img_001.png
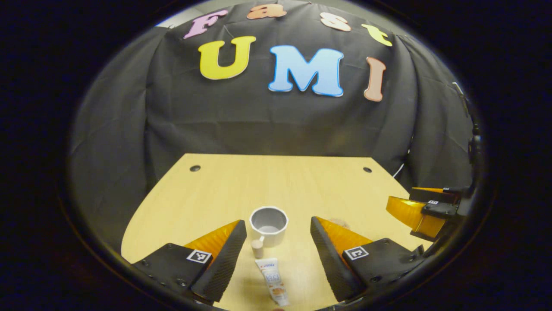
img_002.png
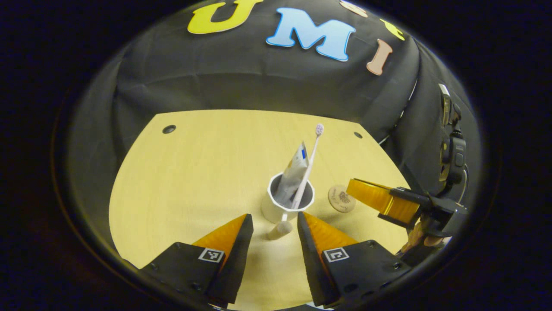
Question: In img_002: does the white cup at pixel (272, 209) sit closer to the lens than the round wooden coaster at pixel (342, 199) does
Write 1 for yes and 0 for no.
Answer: 1

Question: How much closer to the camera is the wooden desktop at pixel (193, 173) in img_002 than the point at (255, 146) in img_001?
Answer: 47 cm

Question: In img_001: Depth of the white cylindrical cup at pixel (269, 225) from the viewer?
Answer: 33 cm

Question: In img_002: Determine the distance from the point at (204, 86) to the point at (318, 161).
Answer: 62 cm

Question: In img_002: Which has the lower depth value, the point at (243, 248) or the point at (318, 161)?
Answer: the point at (243, 248)

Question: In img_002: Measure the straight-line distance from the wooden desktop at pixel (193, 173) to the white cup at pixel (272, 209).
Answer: 23 cm

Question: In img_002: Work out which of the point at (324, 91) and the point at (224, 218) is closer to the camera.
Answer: the point at (224, 218)

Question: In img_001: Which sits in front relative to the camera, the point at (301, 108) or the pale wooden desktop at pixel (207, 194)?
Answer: the pale wooden desktop at pixel (207, 194)

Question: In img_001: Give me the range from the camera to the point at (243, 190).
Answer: 47 cm

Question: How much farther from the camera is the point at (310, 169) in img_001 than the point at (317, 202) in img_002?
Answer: 31 cm

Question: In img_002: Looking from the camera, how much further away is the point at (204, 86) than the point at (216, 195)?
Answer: 22 cm

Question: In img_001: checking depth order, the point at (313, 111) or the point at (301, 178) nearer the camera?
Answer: the point at (301, 178)

